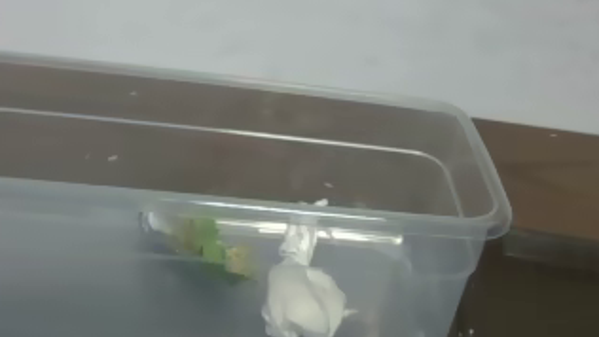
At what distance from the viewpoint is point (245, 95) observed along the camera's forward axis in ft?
1.197

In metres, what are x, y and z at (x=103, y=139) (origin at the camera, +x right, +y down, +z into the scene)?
(-0.115, -0.017, 0.382)

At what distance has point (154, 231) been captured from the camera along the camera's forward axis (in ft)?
0.874

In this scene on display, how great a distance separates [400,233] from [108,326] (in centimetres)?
14.4

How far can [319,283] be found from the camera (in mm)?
280

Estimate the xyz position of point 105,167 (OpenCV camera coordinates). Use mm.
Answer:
(-117, 0, 393)

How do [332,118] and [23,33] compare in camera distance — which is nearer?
[332,118]

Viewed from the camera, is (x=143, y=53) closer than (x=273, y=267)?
No

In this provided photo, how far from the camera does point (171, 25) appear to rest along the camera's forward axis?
0.590 metres

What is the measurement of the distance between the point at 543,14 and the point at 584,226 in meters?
0.214

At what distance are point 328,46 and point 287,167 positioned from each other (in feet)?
0.759

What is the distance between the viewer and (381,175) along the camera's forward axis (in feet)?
1.254

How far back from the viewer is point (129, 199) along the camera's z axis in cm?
25.6

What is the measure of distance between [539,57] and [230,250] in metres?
0.422

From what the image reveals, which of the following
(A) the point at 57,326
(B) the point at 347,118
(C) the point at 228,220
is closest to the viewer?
(C) the point at 228,220

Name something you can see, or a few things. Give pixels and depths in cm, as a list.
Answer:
- white scrap (306, 301): 28.6 cm

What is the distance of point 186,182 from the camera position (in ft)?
1.307

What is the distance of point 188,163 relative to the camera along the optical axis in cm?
39.1
